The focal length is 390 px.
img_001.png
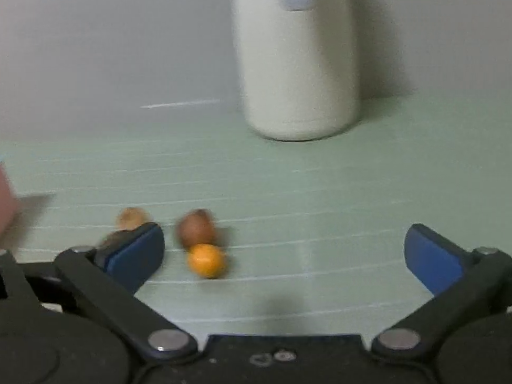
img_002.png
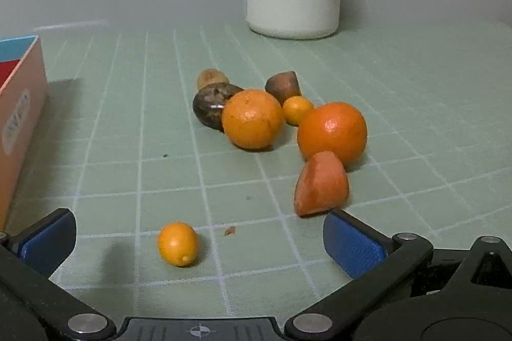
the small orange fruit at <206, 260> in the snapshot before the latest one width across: 2.5 centimetres.
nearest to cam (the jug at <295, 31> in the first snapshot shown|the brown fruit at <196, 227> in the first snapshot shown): The brown fruit.
